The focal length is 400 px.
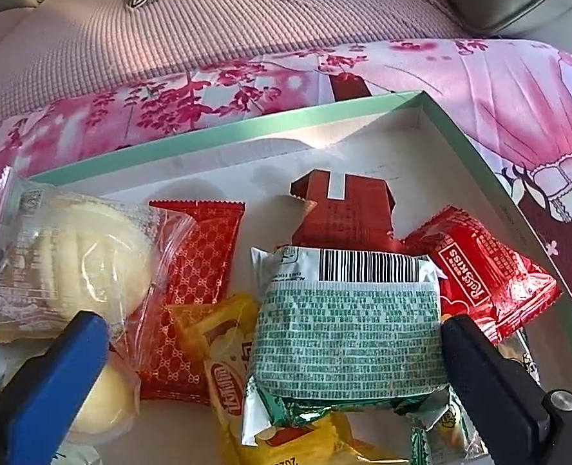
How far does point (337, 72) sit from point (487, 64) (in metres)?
0.148

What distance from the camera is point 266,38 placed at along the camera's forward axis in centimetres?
36.9

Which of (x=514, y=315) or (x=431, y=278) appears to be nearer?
(x=431, y=278)

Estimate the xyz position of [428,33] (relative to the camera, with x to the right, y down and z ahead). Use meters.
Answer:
(0.163, -0.218, 0.383)

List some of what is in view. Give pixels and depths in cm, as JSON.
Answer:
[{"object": "green packet", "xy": [348, 336], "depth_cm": 11.1}]

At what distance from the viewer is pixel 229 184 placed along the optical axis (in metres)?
0.248

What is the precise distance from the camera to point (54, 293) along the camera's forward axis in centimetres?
14.7

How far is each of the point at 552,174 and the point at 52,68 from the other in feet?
1.657

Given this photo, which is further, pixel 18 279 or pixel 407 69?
pixel 407 69

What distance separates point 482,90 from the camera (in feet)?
0.948

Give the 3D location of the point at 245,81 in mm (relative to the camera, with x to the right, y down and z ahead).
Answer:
(-33, -124, 309)

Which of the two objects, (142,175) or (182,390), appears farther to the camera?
(142,175)

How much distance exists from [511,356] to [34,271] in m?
0.212

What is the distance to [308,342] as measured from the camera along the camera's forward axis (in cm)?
11.1

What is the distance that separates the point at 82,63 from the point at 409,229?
38.5 centimetres

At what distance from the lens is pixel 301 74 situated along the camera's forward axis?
30.9 centimetres

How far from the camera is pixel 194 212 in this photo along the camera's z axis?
22.7 centimetres

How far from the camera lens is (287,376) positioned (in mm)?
106
